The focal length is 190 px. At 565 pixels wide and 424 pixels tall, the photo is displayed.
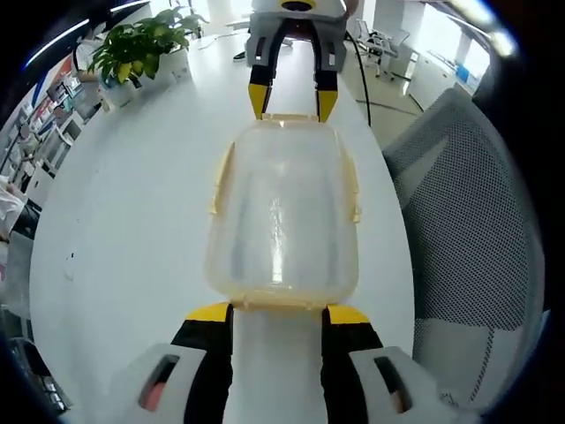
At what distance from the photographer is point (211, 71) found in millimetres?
448

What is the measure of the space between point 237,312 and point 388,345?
0.578 ft

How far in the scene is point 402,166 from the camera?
0.240 metres

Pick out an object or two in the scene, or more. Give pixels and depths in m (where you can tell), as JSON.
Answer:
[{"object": "long-side latches", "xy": [220, 177]}, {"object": "clear plastic food container", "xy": [282, 216]}, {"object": "grey mesh chair", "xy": [459, 221]}, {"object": "white bench", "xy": [124, 221], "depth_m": 0.231}, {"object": "potted plant", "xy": [133, 53]}]

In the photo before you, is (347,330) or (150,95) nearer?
(347,330)

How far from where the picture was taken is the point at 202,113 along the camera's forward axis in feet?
1.069

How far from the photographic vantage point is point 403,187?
242mm

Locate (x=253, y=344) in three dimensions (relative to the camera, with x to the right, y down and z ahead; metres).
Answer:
(-0.028, 0.131, 0.162)

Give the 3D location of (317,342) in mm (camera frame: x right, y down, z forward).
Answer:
(37, 127, 159)

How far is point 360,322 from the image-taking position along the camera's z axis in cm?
7.9

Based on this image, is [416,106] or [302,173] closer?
[302,173]

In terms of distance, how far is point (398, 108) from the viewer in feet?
5.454

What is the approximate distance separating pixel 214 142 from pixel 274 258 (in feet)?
0.724

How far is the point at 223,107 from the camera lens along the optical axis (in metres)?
0.328

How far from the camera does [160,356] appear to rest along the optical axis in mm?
45

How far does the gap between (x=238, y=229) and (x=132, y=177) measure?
268 millimetres

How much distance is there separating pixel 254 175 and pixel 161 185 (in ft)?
0.530
